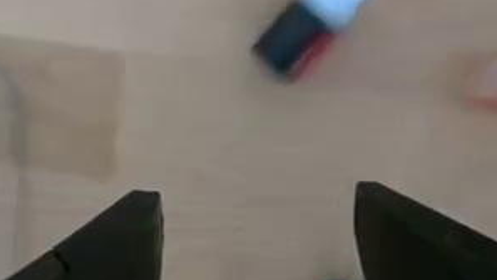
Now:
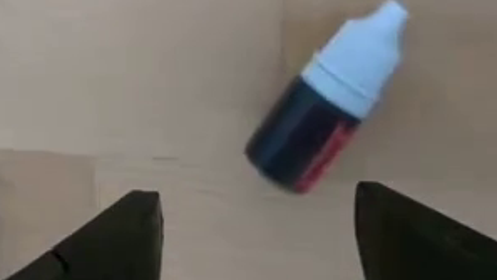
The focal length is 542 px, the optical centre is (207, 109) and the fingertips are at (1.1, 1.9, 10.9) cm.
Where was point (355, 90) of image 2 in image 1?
[336, 11]
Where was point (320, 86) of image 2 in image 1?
[311, 2]
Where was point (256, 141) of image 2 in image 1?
[260, 40]
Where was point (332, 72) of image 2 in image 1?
out of view
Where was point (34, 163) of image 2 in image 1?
[72, 55]
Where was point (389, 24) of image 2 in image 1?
out of view
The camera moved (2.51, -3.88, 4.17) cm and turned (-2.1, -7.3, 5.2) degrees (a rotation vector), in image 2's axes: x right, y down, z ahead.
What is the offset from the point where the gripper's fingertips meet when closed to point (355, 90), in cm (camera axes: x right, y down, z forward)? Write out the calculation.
In image 1: (336, 11)
Lens distortion: small
Corrected for the turn = (336, 11) rotated by (2.1, 7.3, -5.2) degrees = (402, -29)
Shift in y = -29 − 90 = -119 px
Pixels from centre = -29 − 109 = -138 px
Depth = (focal length × move down − pixels from centre × move ahead) / shift = (542 × (-3.88) − (-138) × 4.17) / (-119) = (-2102.96 − (-575.46)) / (-119) = -1527.5 / (-119) = 12.8 cm
Right of the camera = (x − centre x) × depth / focal length = (355 − 207) × 12.8 / 542 = 3.5 cm
Down from the camera = (y − centre y) × depth / focal length = (90 − 109) × 12.8 / 542 = -0.4 cm
Offset = (right, down, depth) − fingertips = (3.5, -0.4, 12.8) − (1.1, 1.9, 10.9) = (2.4, -2.3, 1.9) cm
Between the fingers? no
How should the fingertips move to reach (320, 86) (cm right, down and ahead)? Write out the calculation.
In image 1: (311, 2)
Lens distortion: small
Corrected for the turn = (311, 2) rotated by (2.1, 7.3, -5.2) degrees = (374, -35)
Shift in y = -35 − 86 = -121 px
Pixels from centre = -35 − 109 = -144 px
Depth = (focal length × move down − pixels from centre × move ahead) / shift = (542 × (-3.88) − (-144) × 4.17) / (-121) = (-2102.96 − (-600.48)) / (-121) = -1502.48 / (-121) = 12.4 cm
Right of the camera = (x − centre x) × depth / focal length = (320 − 207) × 12.4 / 542 = 2.6 cm
Down from the camera = (y − centre y) × depth / focal length = (86 − 109) × 12.4 / 542 = -0.5 cm
Offset = (right, down, depth) − fingertips = (2.6, -0.5, 12.4) − (1.1, 1.9, 10.9) = (1.5, -2.4, 1.5) cm
Between the fingers? no
